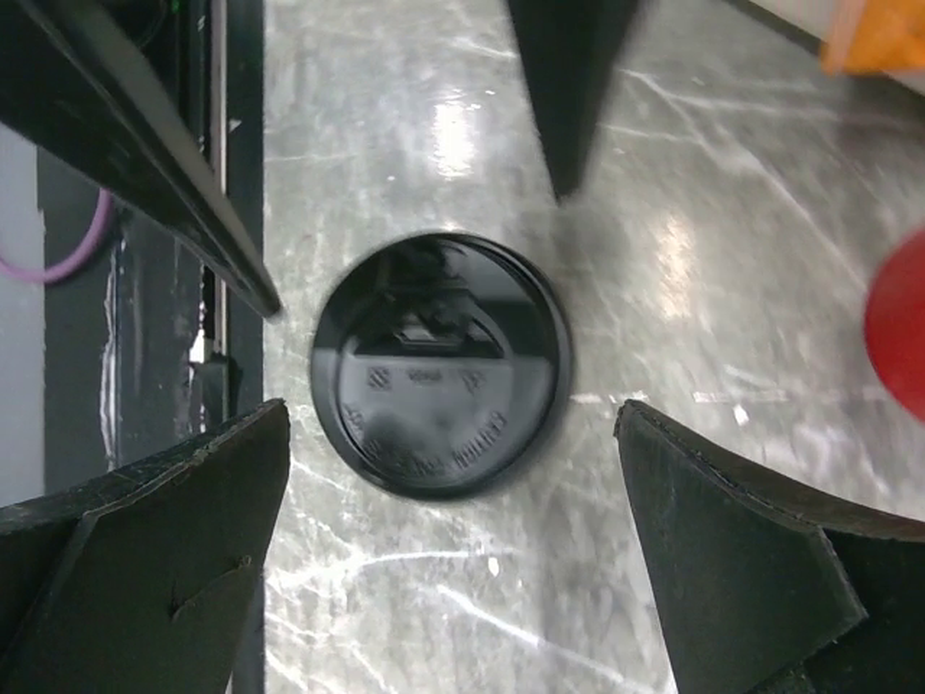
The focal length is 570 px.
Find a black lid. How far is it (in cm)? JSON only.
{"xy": [441, 367], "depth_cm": 17.6}
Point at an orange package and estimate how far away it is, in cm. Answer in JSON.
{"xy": [875, 35], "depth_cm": 20.7}
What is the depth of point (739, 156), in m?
0.274
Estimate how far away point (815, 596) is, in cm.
6.4
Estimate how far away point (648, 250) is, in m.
0.282
